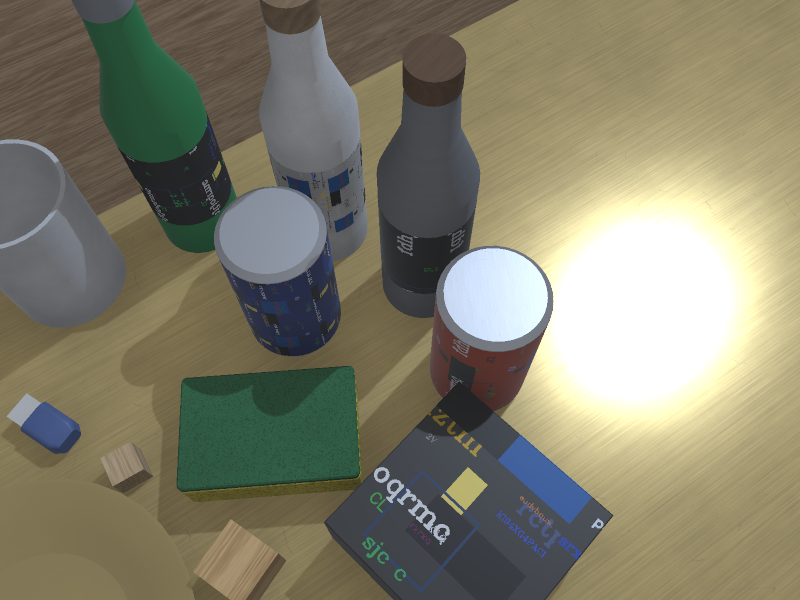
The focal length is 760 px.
1. Which of these is closer to the viewer: the bottle at (x=426, y=177) or the spot at pixel (x=620, y=523)? Format: JSON
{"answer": "bottle at (x=426, y=177)"}
2. Looking at this photo, would you say the spot at pixel (x=380, y=335) is nearer to the camera than the block at (x=239, y=564)? Format: JSON
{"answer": false}
3. Pick the nearer of the spot at pixel (x=428, y=319) and the can at (x=280, y=268). Format: JSON
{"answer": "can at (x=280, y=268)"}
4. Is the camera more than 44 in away from the spot at pixel (x=348, y=281)? Format: JSON
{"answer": false}
5. What's the spatial distance between the spot at pixel (x=348, y=281) and the block at (x=239, y=564) (inches)? Round it. Format: JSON
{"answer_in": 8}
6. From this vantage point, how far off is the spot at pixel (x=470, y=494) (inches)? Round it. Format: JSON
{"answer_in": 17}
7. Would the spot at pixel (x=186, y=466) be more than 40 in from the camera in this shot? Format: JSON
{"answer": false}
